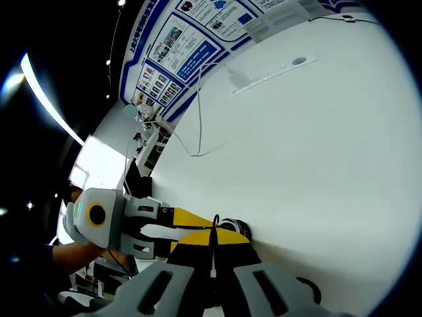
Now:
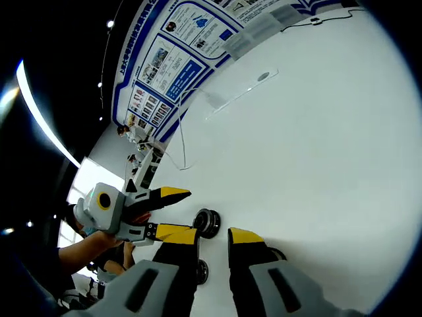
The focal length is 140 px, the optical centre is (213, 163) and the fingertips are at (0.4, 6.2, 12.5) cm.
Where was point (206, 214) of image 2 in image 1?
[233, 226]
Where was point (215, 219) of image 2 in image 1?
[245, 231]
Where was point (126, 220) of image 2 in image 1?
[128, 232]
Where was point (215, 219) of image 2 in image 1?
[245, 232]
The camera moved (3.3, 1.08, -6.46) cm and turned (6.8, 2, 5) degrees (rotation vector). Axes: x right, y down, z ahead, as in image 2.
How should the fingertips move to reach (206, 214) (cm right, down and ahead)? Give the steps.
In image 1: (233, 226)
Lens distortion: too large to triangulate
Depth by eye ≈ 18.3 cm
Right of the camera ≈ -1.0 cm
Down from the camera ≈ 6.9 cm
Offset = (right, down, depth) − fingertips = (-1.0, 6.9, 18.3) − (0.4, 6.2, 12.5) = (-1.4, 0.7, 5.8) cm
Between the fingers? no
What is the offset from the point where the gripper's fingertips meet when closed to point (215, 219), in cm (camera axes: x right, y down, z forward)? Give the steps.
In image 1: (245, 231)
Lens distortion: too large to triangulate
Depth by eye ≈ 17.7 cm
Right of the camera ≈ 0.2 cm
Down from the camera ≈ 7.4 cm
Offset = (right, down, depth) − fingertips = (0.2, 7.4, 17.7) − (0.4, 6.2, 12.5) = (-0.2, 1.2, 5.2) cm
Between the fingers? no
